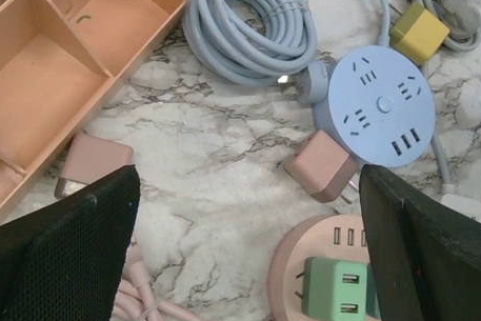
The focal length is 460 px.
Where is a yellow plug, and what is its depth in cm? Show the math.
Location: (420, 33)
Edge pixels: (403, 53), (433, 15)
Size in pixels = √((433 − 403)² + (53 − 15)²) = 48 px
Actual size ≈ 4.5 cm
Depth = focal length × actual size ÷ size in pixels = 460 × 4.5 ÷ 48 = 43.1 cm
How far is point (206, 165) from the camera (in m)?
0.353
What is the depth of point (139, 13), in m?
0.357
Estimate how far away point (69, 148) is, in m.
0.299
